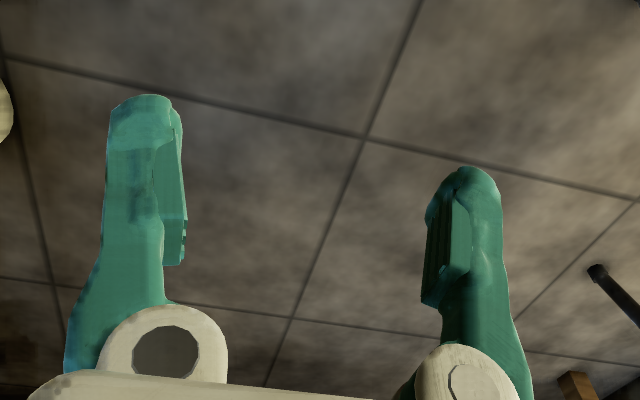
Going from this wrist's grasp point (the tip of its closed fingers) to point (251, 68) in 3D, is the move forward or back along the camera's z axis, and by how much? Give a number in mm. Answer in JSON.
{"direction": "forward", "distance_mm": 334}

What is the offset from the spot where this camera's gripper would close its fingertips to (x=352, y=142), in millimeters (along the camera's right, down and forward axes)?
(41, -60, 399)

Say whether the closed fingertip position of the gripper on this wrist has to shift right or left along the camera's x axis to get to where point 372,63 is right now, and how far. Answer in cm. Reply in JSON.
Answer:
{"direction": "right", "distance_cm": 5.8}

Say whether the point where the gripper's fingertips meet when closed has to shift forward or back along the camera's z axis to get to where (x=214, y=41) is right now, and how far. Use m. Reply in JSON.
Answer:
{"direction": "forward", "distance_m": 0.314}

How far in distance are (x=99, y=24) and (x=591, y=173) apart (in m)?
0.608

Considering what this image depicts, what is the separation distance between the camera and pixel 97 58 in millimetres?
447

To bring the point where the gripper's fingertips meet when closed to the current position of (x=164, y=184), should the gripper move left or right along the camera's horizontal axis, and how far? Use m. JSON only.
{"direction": "left", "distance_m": 0.031}

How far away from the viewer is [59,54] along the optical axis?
17.47 inches

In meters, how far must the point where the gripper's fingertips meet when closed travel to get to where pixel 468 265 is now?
0.051

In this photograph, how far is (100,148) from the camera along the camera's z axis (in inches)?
20.56

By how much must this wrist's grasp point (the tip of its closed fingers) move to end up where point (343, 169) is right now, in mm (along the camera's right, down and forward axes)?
(32, -29, 427)

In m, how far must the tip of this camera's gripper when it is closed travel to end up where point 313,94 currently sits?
0.372

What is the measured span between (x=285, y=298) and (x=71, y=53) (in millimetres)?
477

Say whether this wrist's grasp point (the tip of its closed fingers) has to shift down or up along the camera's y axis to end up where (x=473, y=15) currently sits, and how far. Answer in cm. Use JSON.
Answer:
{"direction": "up", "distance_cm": 17.3}

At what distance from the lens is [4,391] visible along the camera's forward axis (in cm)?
94.9

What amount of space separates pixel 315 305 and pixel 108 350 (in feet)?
2.320

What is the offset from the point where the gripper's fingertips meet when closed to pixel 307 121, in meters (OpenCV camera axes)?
(-0.013, -0.081, 0.379)

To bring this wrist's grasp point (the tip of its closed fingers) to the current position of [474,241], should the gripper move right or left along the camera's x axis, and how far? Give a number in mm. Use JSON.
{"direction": "right", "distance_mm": 39}

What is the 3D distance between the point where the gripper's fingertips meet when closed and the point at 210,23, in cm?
36.1

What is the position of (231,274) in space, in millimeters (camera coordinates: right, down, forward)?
(-143, 120, 688)
